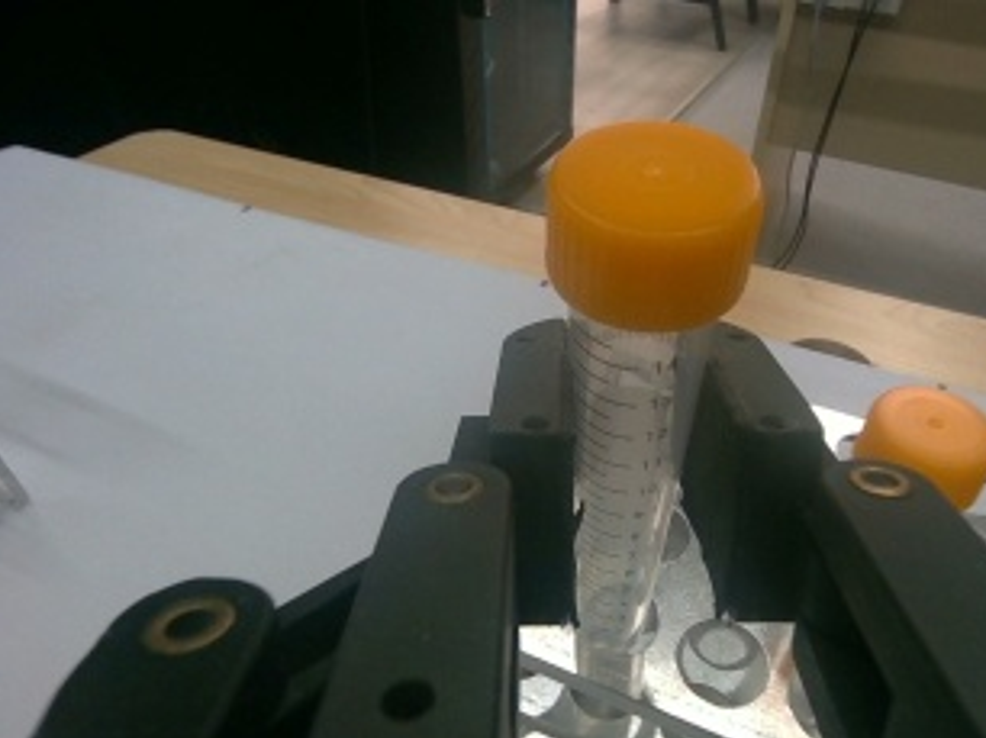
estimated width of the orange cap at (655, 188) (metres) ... 0.018
